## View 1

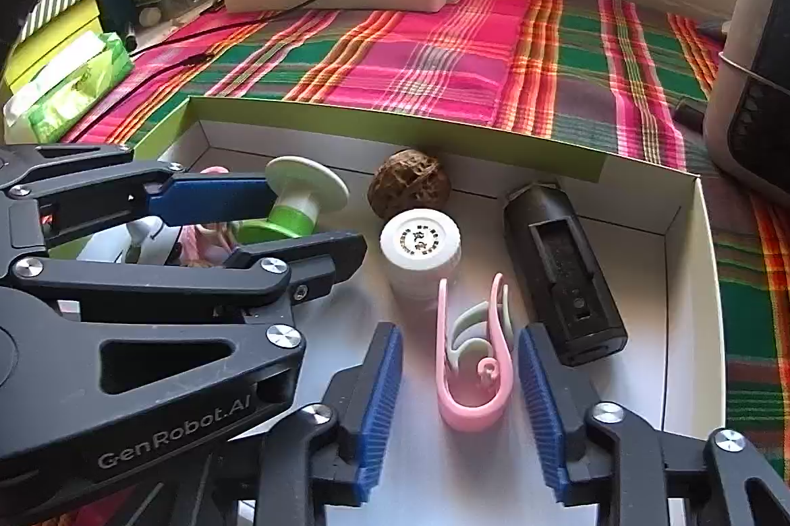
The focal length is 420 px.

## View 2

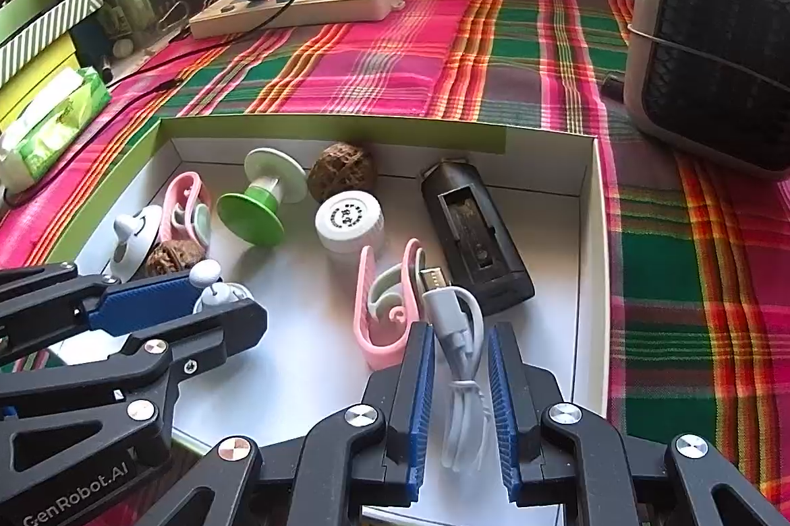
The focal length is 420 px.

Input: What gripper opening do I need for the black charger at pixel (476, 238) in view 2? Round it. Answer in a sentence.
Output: In reality, the black charger at pixel (476, 238) in view 2 is 1 inch wide.
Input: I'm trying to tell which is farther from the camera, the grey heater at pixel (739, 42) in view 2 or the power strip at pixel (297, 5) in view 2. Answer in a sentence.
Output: For the grey heater at pixel (739, 42) in view 2 versus the power strip at pixel (297, 5) in view 2, the deeper object is the power strip.
